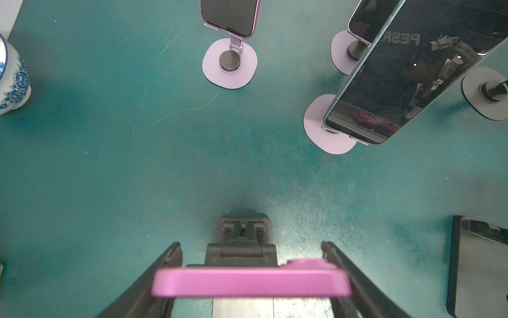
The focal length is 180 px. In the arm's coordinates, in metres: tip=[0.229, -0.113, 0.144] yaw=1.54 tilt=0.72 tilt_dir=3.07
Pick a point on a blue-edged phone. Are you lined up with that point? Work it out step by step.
Blue-edged phone: pixel (412, 68)
Spot straight below the gripper: (251, 253)
Offset right in the picture ≈ 0.130 m
Offset up in the picture ≈ 0.122 m
Picture right, in the arm's axes = (cos(yaw), sin(yaw)) = (cos(1.54), sin(1.54)) = (0.031, 1.000)
Picture up, in the arm's axes = (-sin(yaw), cos(yaw)) = (-1.000, 0.031)
Move = offset right * picture right + offset up * picture up = 0.130 * (0.031, 1.000) + 0.122 * (-1.000, 0.031) = (-0.118, 0.134) m
Goal = tip + move = (0.229, -0.113) + (-0.118, 0.134) = (0.111, 0.021) m
Length of the move = sqrt((-0.118)^2 + 0.134^2) = 0.179 m
Lined up (within 0.02 m)? 0.179 >= 0.02, so no
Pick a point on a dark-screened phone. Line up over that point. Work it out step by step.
Dark-screened phone: pixel (229, 14)
Spot straight below the gripper: (251, 253)
Offset right in the picture ≈ -0.022 m
Offset up in the picture ≈ 0.219 m
Picture right, in the arm's axes = (cos(yaw), sin(yaw)) = (cos(1.54), sin(1.54)) = (0.031, 1.000)
Picture up, in the arm's axes = (-sin(yaw), cos(yaw)) = (-1.000, 0.031)
Move = offset right * picture right + offset up * picture up = -0.022 * (0.031, 1.000) + 0.219 * (-1.000, 0.031) = (-0.220, -0.015) m
Goal = tip + move = (0.229, -0.113) + (-0.220, -0.015) = (0.009, -0.128) m
Length of the move = sqrt((-0.220)^2 + (-0.015)^2) = 0.221 m
Lined up before moving (within 0.02 m)? 0.221 >= 0.02, so no
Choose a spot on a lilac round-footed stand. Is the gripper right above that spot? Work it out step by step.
Lilac round-footed stand: pixel (229, 66)
Spot straight below the gripper: (251, 253)
Offset right in the picture ≈ -0.028 m
Offset up in the picture ≈ 0.211 m
Picture right, in the arm's axes = (cos(yaw), sin(yaw)) = (cos(1.54), sin(1.54)) = (0.031, 1.000)
Picture up, in the arm's axes = (-sin(yaw), cos(yaw)) = (-1.000, 0.031)
Move = offset right * picture right + offset up * picture up = -0.028 * (0.031, 1.000) + 0.211 * (-1.000, 0.031) = (-0.212, -0.021) m
Goal = tip + move = (0.229, -0.113) + (-0.212, -0.021) = (0.017, -0.134) m
Length of the move = sqrt((-0.212)^2 + (-0.021)^2) = 0.213 m
Lined up (within 0.02 m)? 0.213 >= 0.02, so no
